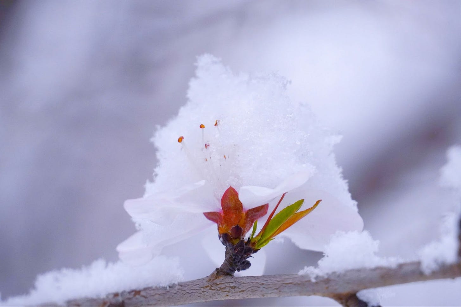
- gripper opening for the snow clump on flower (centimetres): 4
